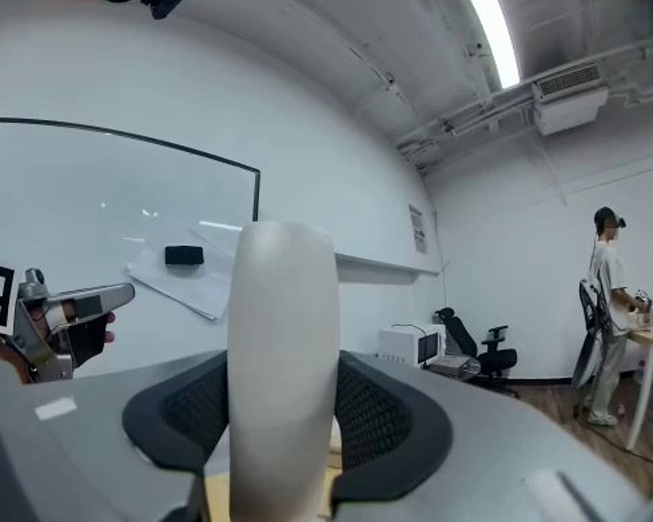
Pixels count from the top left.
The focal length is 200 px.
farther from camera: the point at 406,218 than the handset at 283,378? yes
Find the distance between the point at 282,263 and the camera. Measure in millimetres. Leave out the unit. 81
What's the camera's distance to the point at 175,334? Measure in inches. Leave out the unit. 18.1
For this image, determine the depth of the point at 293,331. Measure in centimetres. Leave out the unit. 7.7
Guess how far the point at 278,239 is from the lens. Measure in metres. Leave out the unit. 0.083
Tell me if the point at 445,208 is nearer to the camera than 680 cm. yes
